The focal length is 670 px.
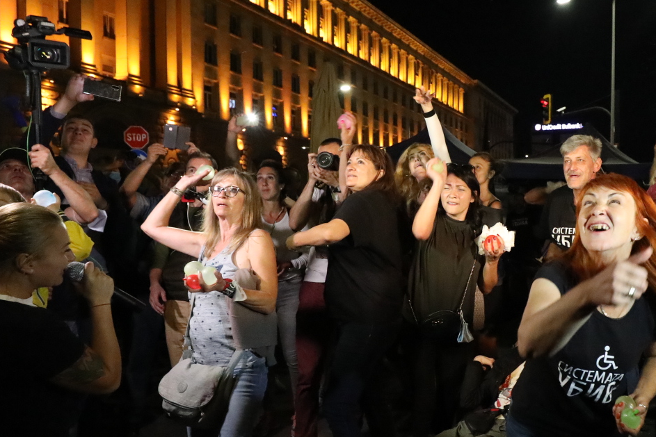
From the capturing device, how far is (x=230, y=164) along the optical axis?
4695 millimetres

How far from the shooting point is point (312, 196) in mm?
5146

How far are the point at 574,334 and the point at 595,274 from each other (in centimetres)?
23

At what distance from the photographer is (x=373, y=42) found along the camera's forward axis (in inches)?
2936

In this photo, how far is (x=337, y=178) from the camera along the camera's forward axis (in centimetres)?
525

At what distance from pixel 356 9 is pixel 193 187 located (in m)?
69.3

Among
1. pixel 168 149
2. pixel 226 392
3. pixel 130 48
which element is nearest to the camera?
pixel 226 392

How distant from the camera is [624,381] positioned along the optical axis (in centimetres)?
226

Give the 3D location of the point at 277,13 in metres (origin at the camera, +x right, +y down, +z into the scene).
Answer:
(-3.91, -17.48, 60.09)

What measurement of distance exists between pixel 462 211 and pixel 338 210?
0.98m

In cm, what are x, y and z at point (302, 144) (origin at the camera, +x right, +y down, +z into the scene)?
(-191, -647, 6114)

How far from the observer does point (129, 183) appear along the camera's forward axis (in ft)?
20.2

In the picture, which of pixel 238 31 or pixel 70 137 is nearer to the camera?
pixel 70 137

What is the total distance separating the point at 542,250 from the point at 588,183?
4.17 metres

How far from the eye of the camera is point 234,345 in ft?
11.3

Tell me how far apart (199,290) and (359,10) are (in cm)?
7145

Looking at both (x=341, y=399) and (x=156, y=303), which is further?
(x=156, y=303)

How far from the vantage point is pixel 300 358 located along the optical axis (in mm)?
4929

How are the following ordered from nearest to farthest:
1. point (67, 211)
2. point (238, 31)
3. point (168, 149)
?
point (67, 211)
point (168, 149)
point (238, 31)

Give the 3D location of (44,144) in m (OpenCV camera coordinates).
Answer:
(-1.92, -0.51, 5.19)

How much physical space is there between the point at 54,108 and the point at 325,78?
6656 millimetres

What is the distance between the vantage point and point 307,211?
5.17 metres
